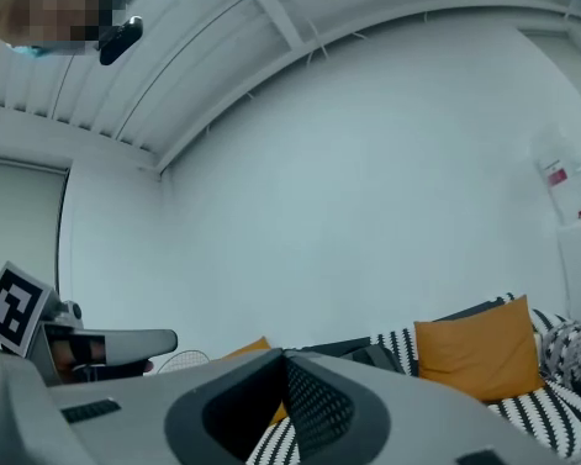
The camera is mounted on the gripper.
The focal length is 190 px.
Depth of the spot at pixel (x=231, y=162) from the viewer? Measure in feet. Roughly is fine.
Answer:
5 ft
Depth of the spot at pixel (x=354, y=191) from the viewer? Measure in feet. Roughly is fine.
Answer:
4 ft
Depth of the spot at pixel (x=149, y=315) from the viewer? Measure in feet. Roughly is fine.
Answer:
4 ft
Depth of the spot at pixel (x=260, y=312) from the viewer? Measure in feet. Roughly is fine.
Answer:
4 ft
Depth of the spot at pixel (x=215, y=304) from the viewer? Measure in feet. Roughly is fine.
Answer:
5 ft
